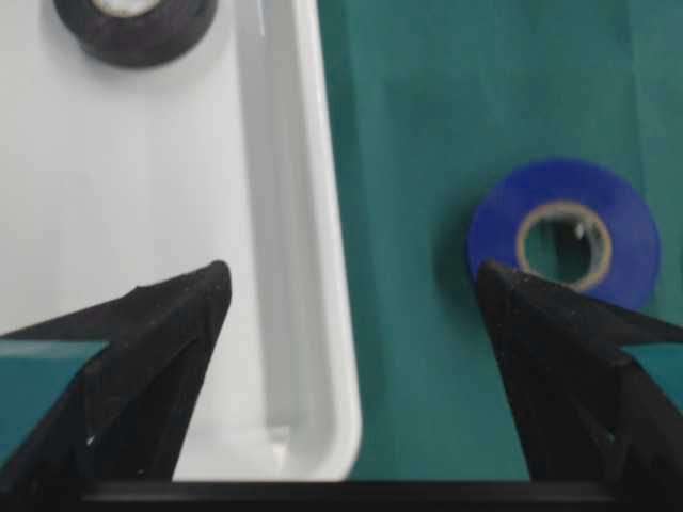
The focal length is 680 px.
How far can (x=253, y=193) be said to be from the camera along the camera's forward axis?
0.30 m

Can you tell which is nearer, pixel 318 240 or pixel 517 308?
pixel 517 308

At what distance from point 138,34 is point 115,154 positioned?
0.05 meters

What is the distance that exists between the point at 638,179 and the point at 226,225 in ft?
0.59

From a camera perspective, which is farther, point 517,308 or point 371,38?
point 371,38

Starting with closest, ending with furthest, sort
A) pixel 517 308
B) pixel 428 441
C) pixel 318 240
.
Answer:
pixel 517 308, pixel 318 240, pixel 428 441

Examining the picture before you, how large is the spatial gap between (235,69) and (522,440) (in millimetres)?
228

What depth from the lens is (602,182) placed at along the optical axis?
0.894 ft

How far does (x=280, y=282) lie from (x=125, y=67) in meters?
0.12

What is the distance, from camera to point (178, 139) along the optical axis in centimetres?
30.7

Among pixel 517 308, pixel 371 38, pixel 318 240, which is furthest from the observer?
pixel 371 38

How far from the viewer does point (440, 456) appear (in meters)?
0.28

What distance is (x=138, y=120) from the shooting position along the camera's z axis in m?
0.31

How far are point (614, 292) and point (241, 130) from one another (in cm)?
17.1

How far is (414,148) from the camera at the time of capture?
299mm

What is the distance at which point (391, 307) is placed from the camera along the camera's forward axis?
289mm

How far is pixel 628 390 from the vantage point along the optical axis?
0.09 metres

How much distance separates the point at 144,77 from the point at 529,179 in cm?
17.8

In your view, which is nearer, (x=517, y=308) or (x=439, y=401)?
(x=517, y=308)

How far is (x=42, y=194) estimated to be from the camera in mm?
304

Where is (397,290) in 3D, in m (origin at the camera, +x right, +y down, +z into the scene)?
(0.028, 0.017, 0.290)

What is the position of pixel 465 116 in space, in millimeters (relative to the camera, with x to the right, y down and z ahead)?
(60, -59, 300)

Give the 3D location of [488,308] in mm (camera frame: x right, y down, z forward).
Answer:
(36, 13, 155)
